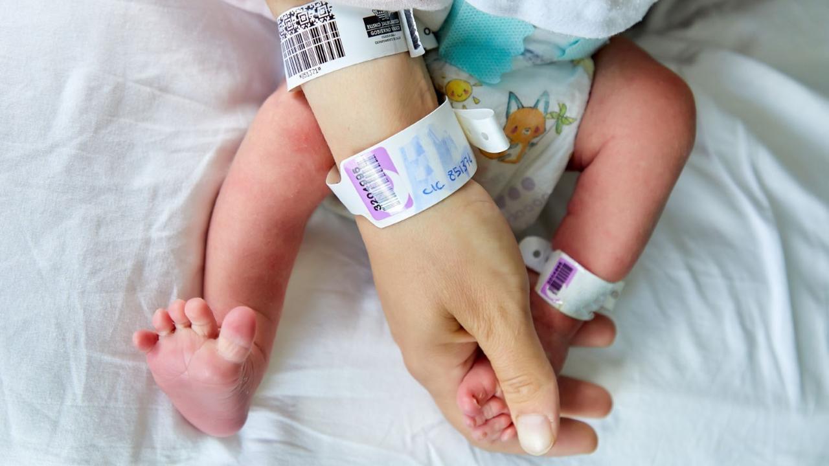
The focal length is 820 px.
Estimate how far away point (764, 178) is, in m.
0.48
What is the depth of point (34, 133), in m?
0.37
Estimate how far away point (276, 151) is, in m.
0.39
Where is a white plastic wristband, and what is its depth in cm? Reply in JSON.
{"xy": [416, 165], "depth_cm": 34.1}
